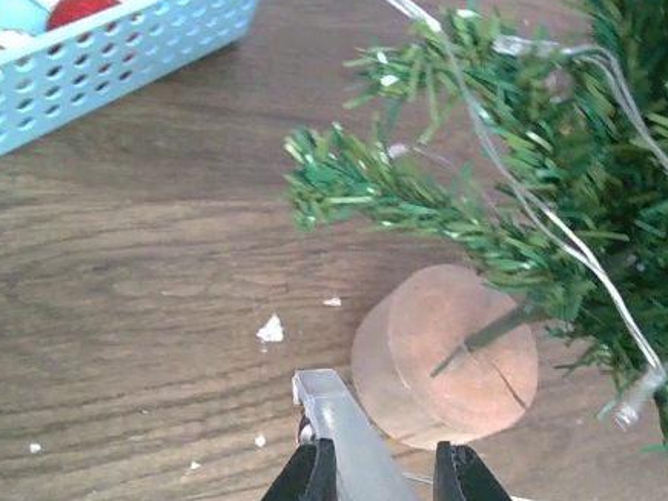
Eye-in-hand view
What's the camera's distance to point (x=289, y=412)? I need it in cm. 31.6 centimeters
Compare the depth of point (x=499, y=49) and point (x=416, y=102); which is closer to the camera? point (x=499, y=49)
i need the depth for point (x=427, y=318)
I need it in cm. 31.2 centimeters
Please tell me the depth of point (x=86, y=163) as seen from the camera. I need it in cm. 33.5 centimeters
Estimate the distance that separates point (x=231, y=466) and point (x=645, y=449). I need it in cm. 26.9 centimeters
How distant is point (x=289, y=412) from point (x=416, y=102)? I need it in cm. 25.8 centimeters
